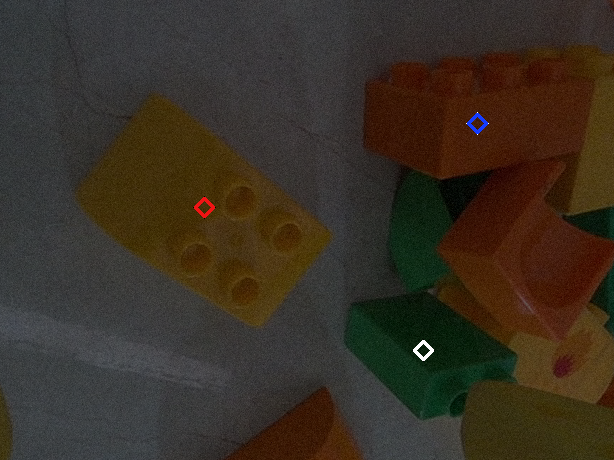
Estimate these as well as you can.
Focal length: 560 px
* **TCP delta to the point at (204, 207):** Left 0.3 inches; up 0.7 inches; forward 1.7 inches.
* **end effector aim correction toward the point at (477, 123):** Right 2.2 inches; up 1.3 inches.
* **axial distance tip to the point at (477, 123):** 2.2 inches.
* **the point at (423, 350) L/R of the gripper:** Right.
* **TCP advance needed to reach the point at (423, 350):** 2.0 inches.
